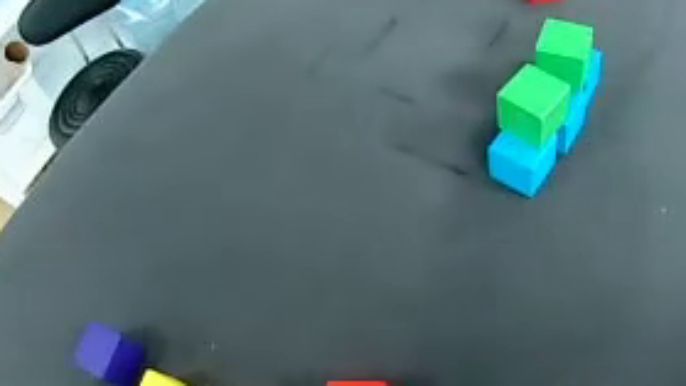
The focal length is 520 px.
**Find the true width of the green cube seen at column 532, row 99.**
Around 3.6 centimeters across.

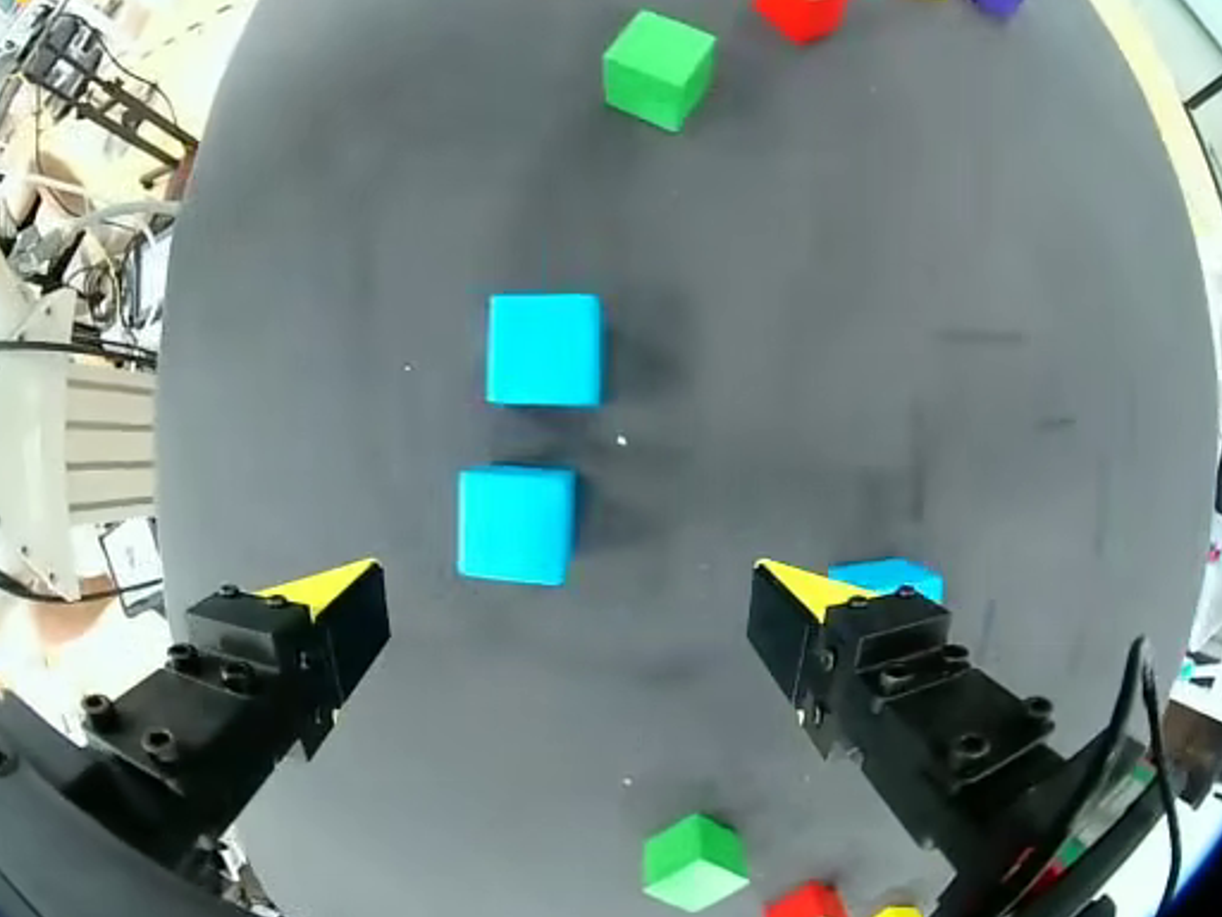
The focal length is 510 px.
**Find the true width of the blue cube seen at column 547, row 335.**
Around 3.1 centimeters across.

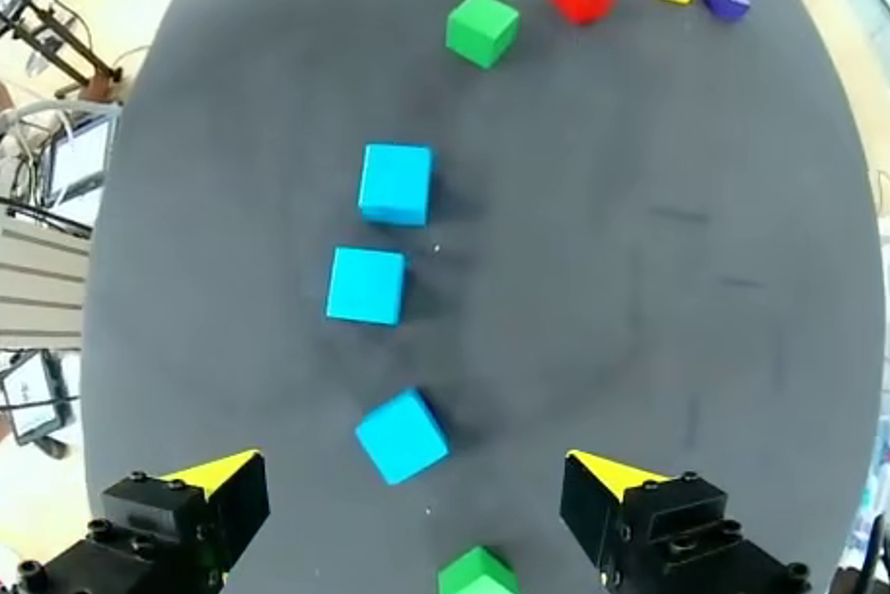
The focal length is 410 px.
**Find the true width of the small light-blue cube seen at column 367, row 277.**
Around 3.1 centimeters across.

